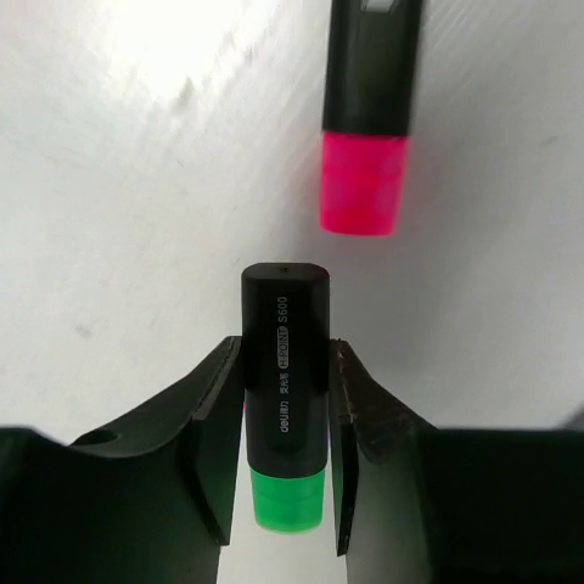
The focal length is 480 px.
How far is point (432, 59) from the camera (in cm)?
15.4
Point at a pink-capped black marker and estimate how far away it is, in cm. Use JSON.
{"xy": [375, 33], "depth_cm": 13.8}
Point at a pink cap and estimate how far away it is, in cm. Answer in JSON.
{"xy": [364, 167], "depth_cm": 15.4}
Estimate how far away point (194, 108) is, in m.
0.16
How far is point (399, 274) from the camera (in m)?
0.19
